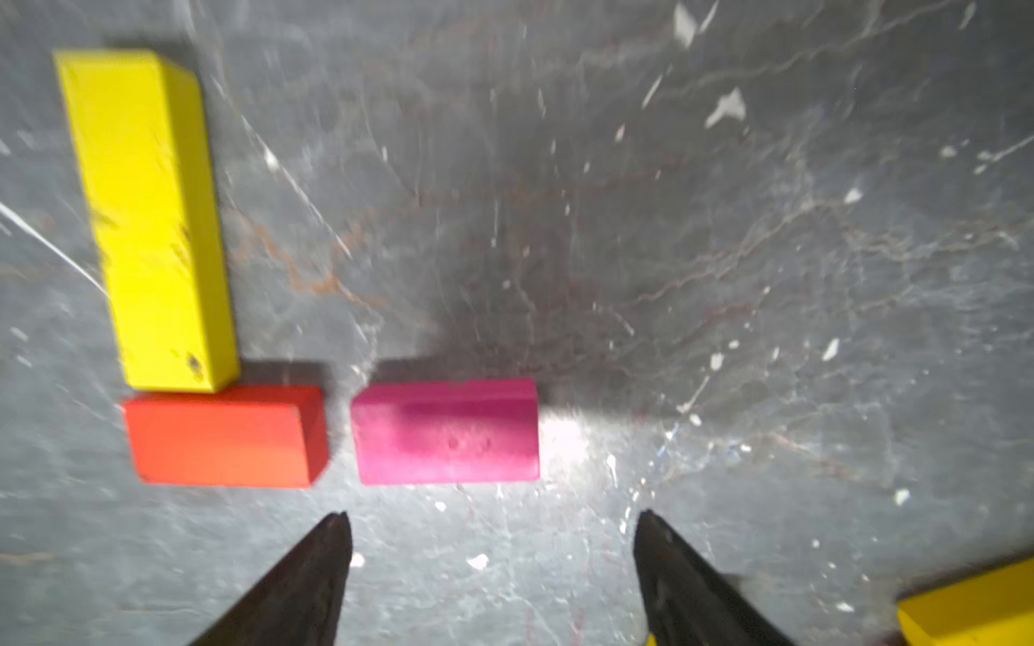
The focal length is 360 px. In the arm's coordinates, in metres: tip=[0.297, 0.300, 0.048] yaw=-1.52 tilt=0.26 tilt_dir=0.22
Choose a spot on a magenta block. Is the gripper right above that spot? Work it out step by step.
Magenta block: pixel (436, 434)
Where the gripper would land: (506, 480)
Gap right in the image ≈ -0.022 m
Gap up in the image ≈ 0.014 m
Image right, in the arm's axes = (cos(yaw), sin(yaw)) = (cos(-1.52), sin(-1.52)) = (0.051, -0.999)
Image up, in the arm's axes = (-sin(yaw), cos(yaw)) = (0.999, 0.051)
Move = gap right × image right + gap up × image up = -0.022 × (0.051, -0.999) + 0.014 × (0.999, 0.051) = (0.013, 0.023) m
New position = tip + move = (0.297, 0.300) + (0.013, 0.023) = (0.310, 0.323) m
Distance to move = √(0.013² + 0.023²) = 0.026 m
Lined up (within 0.02 m)? 0.026 ≥ 0.02, so no
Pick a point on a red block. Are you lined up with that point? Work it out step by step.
Red block: pixel (245, 436)
Where the gripper would land: (506, 480)
Gap right in the image ≈ -0.083 m
Gap up in the image ≈ 0.012 m
Image right, in the arm's axes = (cos(yaw), sin(yaw)) = (cos(-1.52), sin(-1.52)) = (0.051, -0.999)
Image up, in the arm's axes = (-sin(yaw), cos(yaw)) = (0.999, 0.051)
Move = gap right × image right + gap up × image up = -0.083 × (0.051, -0.999) + 0.012 × (0.999, 0.051) = (0.008, 0.084) m
New position = tip + move = (0.297, 0.300) + (0.008, 0.084) = (0.305, 0.384) m
Distance to move = √(0.008² + 0.084²) = 0.084 m
Lined up (within 0.02 m)? 0.084 ≥ 0.02, so no
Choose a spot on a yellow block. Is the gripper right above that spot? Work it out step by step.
Yellow block: pixel (131, 97)
Where the gripper would land: (506, 480)
Gap right in the image ≈ -0.098 m
Gap up in the image ≈ 0.102 m
Image right, in the arm's axes = (cos(yaw), sin(yaw)) = (cos(-1.52), sin(-1.52)) = (0.051, -0.999)
Image up, in the arm's axes = (-sin(yaw), cos(yaw)) = (0.999, 0.051)
Move = gap right × image right + gap up × image up = -0.098 × (0.051, -0.999) + 0.102 × (0.999, 0.051) = (0.097, 0.103) m
New position = tip + move = (0.297, 0.300) + (0.097, 0.103) = (0.394, 0.403) m
Distance to move = √(0.097² + 0.103²) = 0.141 m
Lined up (within 0.02 m)? 0.141 ≥ 0.02, so no
